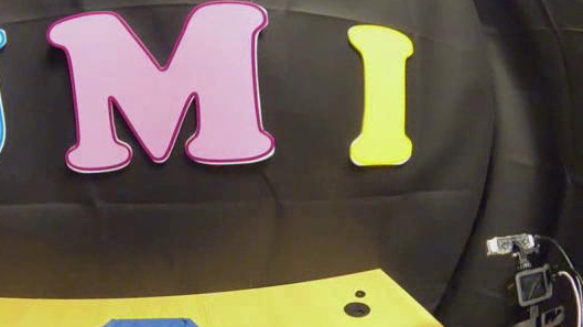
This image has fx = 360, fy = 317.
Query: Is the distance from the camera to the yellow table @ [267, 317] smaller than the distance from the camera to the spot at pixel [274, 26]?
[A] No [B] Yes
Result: [A] No
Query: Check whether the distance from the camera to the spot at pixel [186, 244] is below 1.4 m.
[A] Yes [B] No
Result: [A] Yes
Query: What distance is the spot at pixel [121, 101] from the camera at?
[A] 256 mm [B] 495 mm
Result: [B] 495 mm
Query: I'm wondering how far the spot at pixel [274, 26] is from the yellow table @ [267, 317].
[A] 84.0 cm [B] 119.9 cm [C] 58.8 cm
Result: [C] 58.8 cm
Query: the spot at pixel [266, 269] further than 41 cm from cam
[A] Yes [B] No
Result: [A] Yes
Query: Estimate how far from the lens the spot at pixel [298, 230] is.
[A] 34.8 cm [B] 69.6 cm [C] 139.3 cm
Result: [B] 69.6 cm
